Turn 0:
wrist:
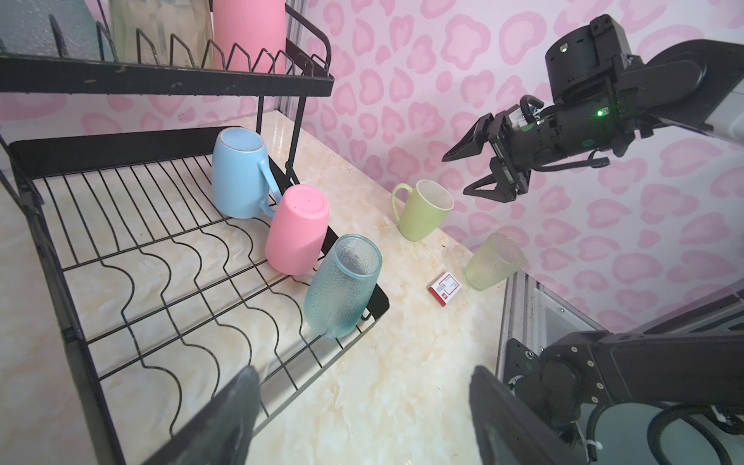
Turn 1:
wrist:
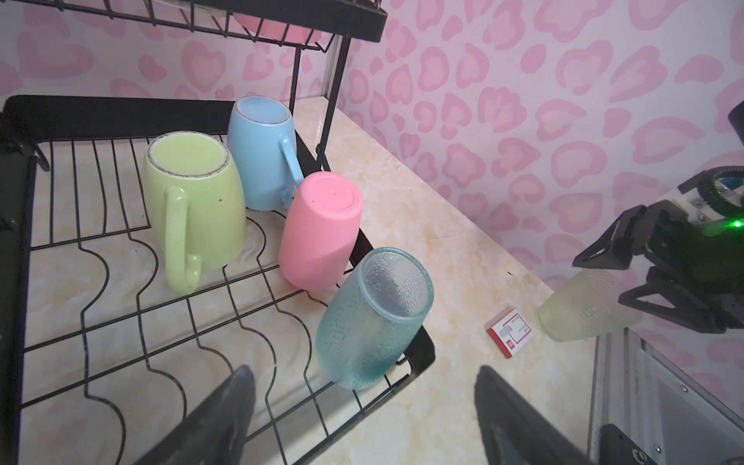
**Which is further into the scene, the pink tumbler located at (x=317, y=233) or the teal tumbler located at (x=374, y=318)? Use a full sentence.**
Comparing the teal tumbler located at (x=374, y=318) and the pink tumbler located at (x=317, y=233), the more distant object is the pink tumbler.

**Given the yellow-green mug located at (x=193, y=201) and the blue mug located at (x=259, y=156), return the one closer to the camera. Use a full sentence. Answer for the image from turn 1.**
When the yellow-green mug located at (x=193, y=201) and the blue mug located at (x=259, y=156) are compared by distance to the camera, the closer is the yellow-green mug.

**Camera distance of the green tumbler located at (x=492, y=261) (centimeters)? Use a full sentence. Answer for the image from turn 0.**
Relative to the camera, the green tumbler located at (x=492, y=261) sits at a depth of 48.6 centimetres.

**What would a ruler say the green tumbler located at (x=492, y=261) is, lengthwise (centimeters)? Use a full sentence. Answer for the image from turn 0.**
Taking its longest dimension, the green tumbler located at (x=492, y=261) measures about 11.5 centimetres.

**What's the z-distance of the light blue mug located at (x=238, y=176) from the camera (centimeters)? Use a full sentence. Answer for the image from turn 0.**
As far as I can tell, the light blue mug located at (x=238, y=176) is 35.5 centimetres from the camera.

